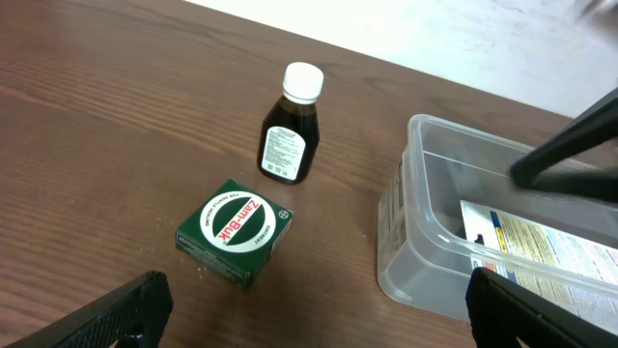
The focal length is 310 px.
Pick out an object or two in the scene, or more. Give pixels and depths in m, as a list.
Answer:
- printed carton (550, 243): 0.289 m

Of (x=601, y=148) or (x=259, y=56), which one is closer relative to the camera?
(x=259, y=56)

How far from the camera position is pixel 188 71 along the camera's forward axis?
0.406 meters

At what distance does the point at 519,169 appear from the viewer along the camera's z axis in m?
0.215

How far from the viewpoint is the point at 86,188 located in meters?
0.254

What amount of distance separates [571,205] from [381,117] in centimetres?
23.4

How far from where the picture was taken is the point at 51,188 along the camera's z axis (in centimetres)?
24.7

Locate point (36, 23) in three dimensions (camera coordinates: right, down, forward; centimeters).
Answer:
(-35.3, -19.4, 39.8)

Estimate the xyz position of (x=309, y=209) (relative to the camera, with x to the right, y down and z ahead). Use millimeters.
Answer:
(-2, 32, 295)

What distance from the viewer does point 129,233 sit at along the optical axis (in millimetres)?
237

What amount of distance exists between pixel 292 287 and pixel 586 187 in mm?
208

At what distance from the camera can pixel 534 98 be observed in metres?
0.586

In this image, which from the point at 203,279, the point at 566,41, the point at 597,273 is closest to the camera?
the point at 203,279

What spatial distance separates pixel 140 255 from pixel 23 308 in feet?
0.220

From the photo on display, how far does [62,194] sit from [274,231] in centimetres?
17.2

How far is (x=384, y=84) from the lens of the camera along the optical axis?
0.510 meters

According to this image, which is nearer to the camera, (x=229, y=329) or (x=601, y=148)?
(x=229, y=329)

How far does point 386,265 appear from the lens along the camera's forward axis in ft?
0.781
